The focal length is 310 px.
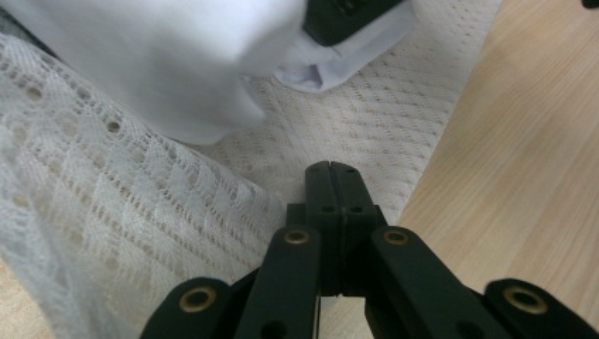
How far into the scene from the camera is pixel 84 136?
0.09 metres

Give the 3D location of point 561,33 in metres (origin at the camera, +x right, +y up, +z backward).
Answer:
(0.185, 0.097, -0.216)

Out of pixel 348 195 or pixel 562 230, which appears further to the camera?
pixel 562 230

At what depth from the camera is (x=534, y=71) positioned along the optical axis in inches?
7.46

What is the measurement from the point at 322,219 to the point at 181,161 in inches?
1.95

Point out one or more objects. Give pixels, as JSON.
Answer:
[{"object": "mesh bag", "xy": [106, 212]}]

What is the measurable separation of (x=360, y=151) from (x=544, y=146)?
0.12m

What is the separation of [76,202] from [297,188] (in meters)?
0.07

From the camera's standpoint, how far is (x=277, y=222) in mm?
101

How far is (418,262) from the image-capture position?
63mm

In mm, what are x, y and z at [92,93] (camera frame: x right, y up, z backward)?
(-65, 24, -95)

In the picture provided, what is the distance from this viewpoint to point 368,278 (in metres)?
0.08

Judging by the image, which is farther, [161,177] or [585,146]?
[585,146]

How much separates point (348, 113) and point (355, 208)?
76 millimetres

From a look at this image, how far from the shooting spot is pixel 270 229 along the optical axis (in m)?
0.10

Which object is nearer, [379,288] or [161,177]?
[379,288]

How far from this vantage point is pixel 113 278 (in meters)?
0.08

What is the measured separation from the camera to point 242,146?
0.400ft
